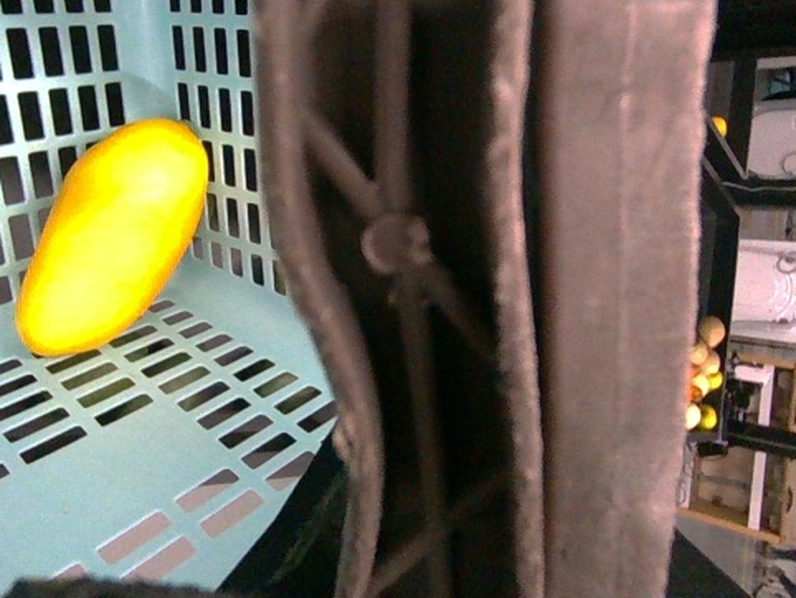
Query: Check the length of the yellow mango. Reply in plain English.
Result: Measured end to end, the yellow mango is approximately 115 millimetres.
Query: The yellow mango: how wide? Reply in plain English.
Result: The physical width of the yellow mango comes out to 58 millimetres.
